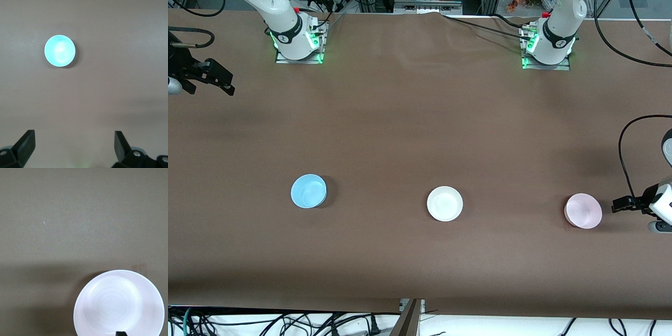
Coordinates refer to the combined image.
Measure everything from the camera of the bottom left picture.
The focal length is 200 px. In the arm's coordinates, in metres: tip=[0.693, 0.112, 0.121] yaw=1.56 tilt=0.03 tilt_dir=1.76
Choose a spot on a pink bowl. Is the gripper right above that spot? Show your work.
Pink bowl: at (118, 314)
Going straight down, the gripper lands at: (60, 295)
Error right in the picture ≈ 0.087 m
Error up in the picture ≈ -0.033 m
Picture right, in the arm's axes = (cos(yaw), sin(yaw)) = (cos(1.56), sin(1.56)) = (0.011, 1.000)
Picture up, in the arm's axes = (-sin(yaw), cos(yaw)) = (-1.000, 0.011)
Move = error right · picture right + error up · picture up = 0.087 · (0.011, 1.000) + (-0.033) · (-1.000, 0.011) = (0.034, 0.087) m
New position = tip + move = (0.693, 0.112) + (0.034, 0.087) = (0.727, 0.199) m
Distance to move = √(0.034² + 0.087²) = 0.093 m
Lined up (within 0.02 m)? 0.093 ≥ 0.02, so no
